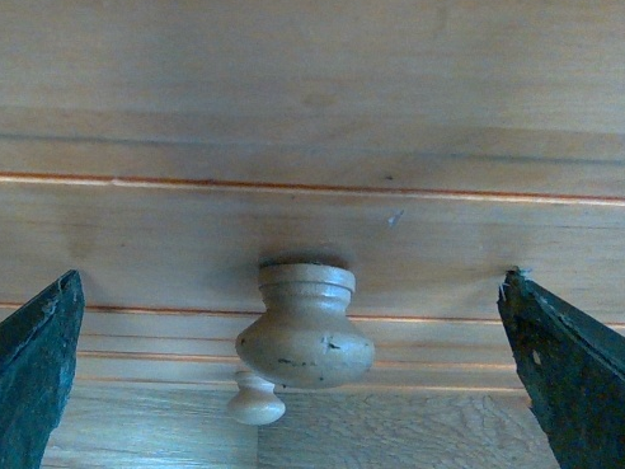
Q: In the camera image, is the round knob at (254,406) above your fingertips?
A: No
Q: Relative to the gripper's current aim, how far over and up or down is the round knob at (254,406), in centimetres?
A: Left: 0 centimeters / down: 12 centimeters
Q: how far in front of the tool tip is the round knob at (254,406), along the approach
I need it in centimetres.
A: About 6 centimeters
